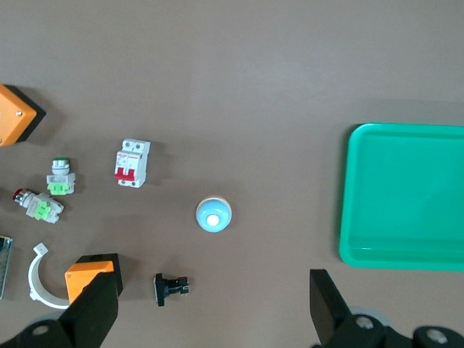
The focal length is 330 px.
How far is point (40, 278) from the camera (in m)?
0.632
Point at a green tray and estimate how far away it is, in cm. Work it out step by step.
Position in the image: (423, 208)
Edges: (421, 268), (426, 125)
Span in pixels = sqrt((426 - 421)**2 + (268 - 125)**2) = 143 px
Physical span ~ 26.4 cm
Depth = focal length * physical span / span in pixels = 330 * 26.4 / 143 = 60.9 cm
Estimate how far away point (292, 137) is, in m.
0.589
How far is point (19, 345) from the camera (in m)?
0.097
